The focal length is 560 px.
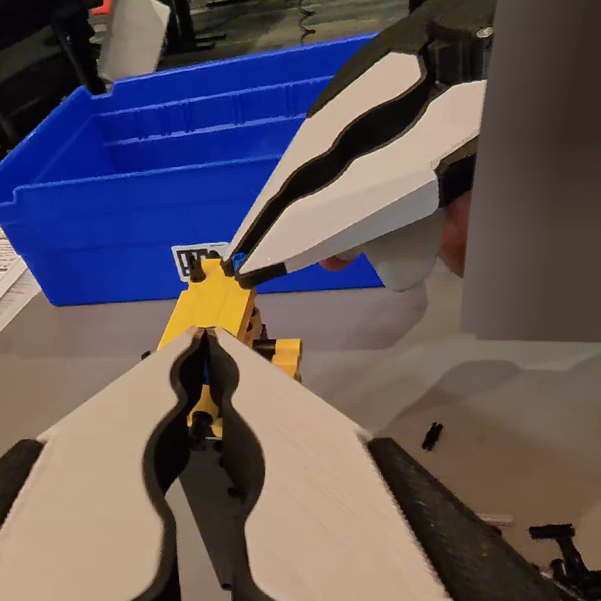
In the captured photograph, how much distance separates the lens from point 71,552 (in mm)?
66

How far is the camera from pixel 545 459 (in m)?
0.273

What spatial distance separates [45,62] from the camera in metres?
2.006

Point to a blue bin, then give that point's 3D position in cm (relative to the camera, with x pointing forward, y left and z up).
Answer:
(121, 215), at (36.2, 12.0, 5.3)

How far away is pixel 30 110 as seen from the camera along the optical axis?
1949 millimetres

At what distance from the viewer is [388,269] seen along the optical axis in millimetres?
211

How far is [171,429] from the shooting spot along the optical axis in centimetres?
9.5

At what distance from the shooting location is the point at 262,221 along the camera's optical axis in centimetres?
19.1
